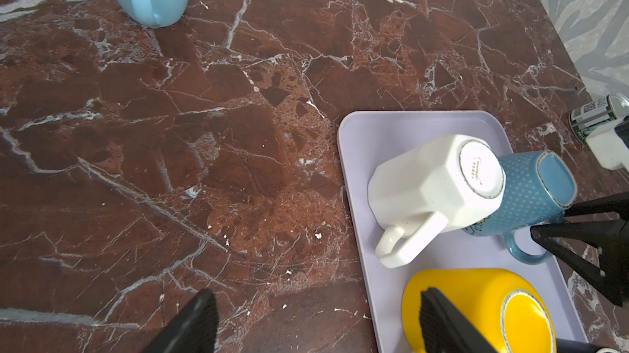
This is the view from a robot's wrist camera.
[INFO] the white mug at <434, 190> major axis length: 12.4cm.
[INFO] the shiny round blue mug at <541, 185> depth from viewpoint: 26.4cm.
